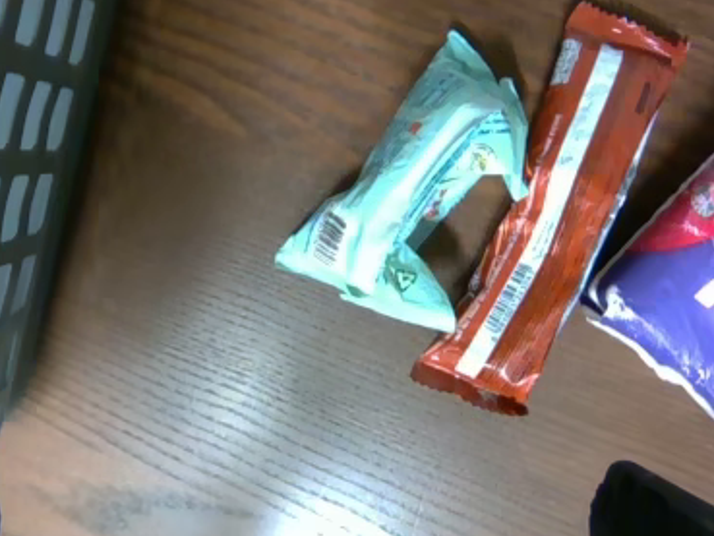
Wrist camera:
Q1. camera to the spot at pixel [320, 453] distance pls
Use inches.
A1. about 12.3 in

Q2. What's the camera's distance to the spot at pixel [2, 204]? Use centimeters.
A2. about 21.7 cm

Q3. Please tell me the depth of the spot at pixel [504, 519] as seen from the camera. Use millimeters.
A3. about 313 mm

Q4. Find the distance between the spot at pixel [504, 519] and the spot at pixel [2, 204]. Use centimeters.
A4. about 26.6 cm

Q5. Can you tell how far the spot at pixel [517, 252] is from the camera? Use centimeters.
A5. about 27.0 cm

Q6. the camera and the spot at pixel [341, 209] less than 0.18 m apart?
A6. nope

